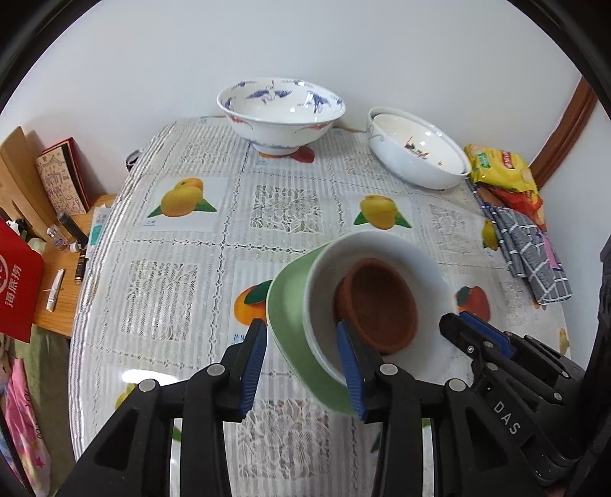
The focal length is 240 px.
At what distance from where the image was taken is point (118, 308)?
7.09 inches

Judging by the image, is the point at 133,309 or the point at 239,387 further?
the point at 133,309

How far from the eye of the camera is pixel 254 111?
0.320m

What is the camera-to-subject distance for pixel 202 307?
0.199 m

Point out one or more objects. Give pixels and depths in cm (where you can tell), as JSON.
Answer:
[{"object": "green plate", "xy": [286, 306], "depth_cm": 17.4}, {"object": "grey checked towel", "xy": [531, 256]}, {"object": "brown clay dish", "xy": [378, 302], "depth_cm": 16.8}, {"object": "red bag", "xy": [19, 279]}, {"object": "round table", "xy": [183, 268], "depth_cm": 21.2}, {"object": "white bowl", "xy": [382, 249], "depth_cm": 17.6}]

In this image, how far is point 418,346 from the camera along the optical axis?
15.7cm

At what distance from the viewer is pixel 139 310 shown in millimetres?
185

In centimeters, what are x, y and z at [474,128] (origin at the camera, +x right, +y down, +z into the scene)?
(40.4, -32.2, 36.8)

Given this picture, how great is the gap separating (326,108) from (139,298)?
35.7 centimetres

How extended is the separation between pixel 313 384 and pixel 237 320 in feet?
0.292

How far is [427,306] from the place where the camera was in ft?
0.556

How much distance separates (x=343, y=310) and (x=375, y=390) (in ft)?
0.237

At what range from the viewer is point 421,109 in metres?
0.357

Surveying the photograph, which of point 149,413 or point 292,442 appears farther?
point 292,442

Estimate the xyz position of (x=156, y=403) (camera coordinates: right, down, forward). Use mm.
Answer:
(-48, 45, 57)

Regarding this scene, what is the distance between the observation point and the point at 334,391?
0.148 m

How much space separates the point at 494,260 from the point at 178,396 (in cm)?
43.4

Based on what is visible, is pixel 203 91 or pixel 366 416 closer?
pixel 366 416
